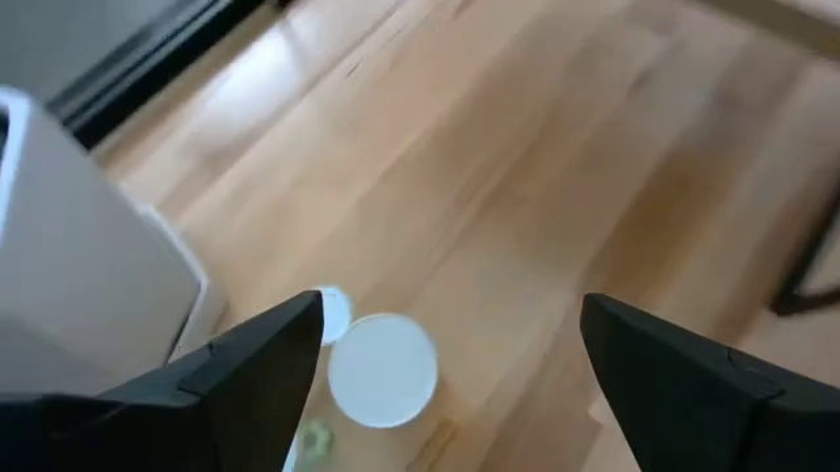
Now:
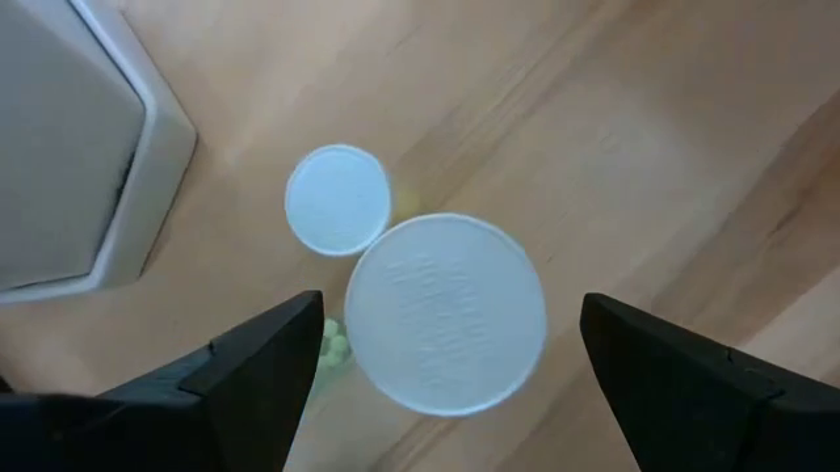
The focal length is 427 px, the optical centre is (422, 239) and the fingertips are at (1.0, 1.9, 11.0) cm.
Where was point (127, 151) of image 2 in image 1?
[186, 309]
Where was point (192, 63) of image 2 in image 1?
[227, 258]
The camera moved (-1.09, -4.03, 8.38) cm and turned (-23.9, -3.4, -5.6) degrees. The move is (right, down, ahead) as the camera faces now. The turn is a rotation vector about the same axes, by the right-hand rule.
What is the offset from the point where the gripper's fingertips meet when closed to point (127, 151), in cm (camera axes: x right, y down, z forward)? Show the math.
In image 1: (186, 309)
Lens distortion: small
Corrected for the turn = (186, 309) rotated by (23.9, 3.4, 5.6) degrees = (215, 106)
Disparity in x = 215 - 127 = 88 px
Pixels from centre = 215 - 422 = -207 px
Depth = (focal length × move right - pixels from centre × move ahead) / disparity = (427 × (-1.09) - (-207) × 8.38) / 88 = (-465.43 - (-1734.66)) / 88 = 1269.23 / 88 = 14.4 cm
Right of the camera = (x - centre x) × depth / focal length = (127 - 422) × 14.4 / 427 = -9.9 cm
Down from the camera = (y - centre y) × depth / focal length = (151 - 239) × 14.4 / 427 = -3.0 cm
Offset = (right, down, depth) - fingertips = (-9.9, -3.0, 14.4) - (1.0, 1.9, 11.0) = (-10.9, -4.9, 3.4) cm
Between the fingers? no
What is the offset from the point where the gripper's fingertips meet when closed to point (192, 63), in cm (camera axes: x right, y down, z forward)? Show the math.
In image 1: (227, 258)
Lens distortion: small
Corrected for the turn = (227, 258) rotated by (23.9, 3.4, 5.6) degrees = (251, 54)
Disparity in x = 251 - 192 = 59 px
Pixels from centre = 251 - 422 = -171 px
Depth = (focal length × move right - pixels from centre × move ahead) / disparity = (427 × (-1.09) - (-171) × 8.38) / 59 = (-465.43 - (-1432.98)) / 59 = 967.55 / 59 = 16.4 cm
Right of the camera ≈ -9.0 cm
Down from the camera ≈ -6.9 cm
Offset = (right, down, depth) - fingertips = (-9.0, -6.9, 16.4) - (1.0, 1.9, 11.0) = (-10.0, -8.8, 5.4) cm
Between the fingers? no
